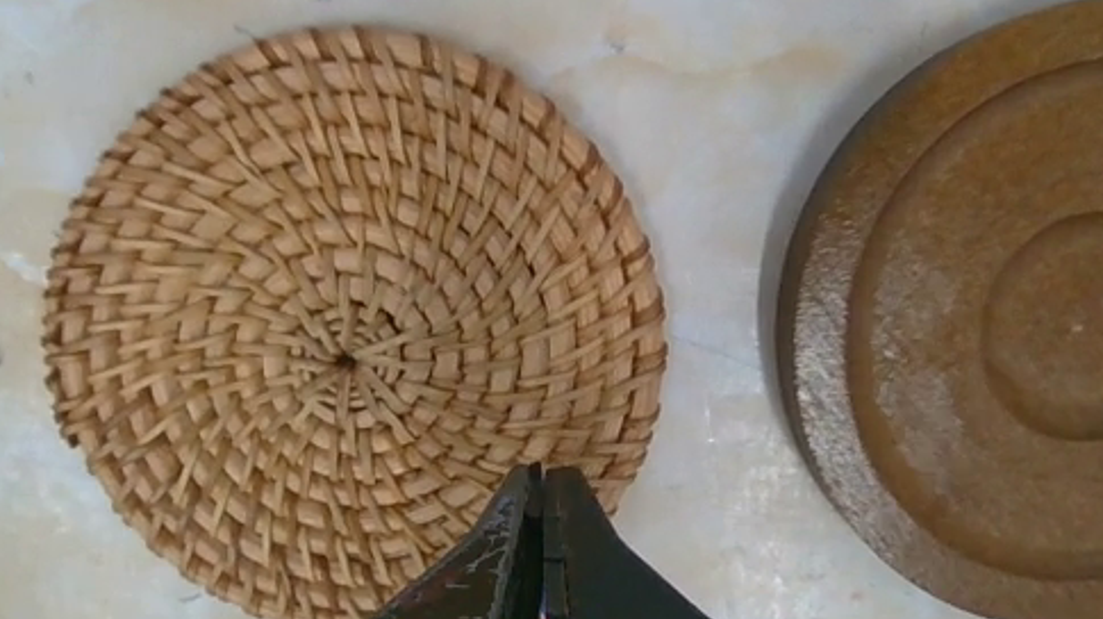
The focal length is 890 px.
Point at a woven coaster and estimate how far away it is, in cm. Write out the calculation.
Position in the image: (353, 285)
Edge pixels: (69, 440), (621, 188)
Span in pixels = sqrt((621 - 69)^2 + (440 - 188)^2) = 607 px
True span: about 10.7 cm
Depth = focal length * true span / span in pixels = 890 * 10.7 / 607 = 15.7 cm
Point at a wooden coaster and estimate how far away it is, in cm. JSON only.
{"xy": [1035, 324], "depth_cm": 15.6}
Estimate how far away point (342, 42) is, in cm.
14.5
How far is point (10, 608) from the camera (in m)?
0.167
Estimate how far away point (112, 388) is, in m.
0.155
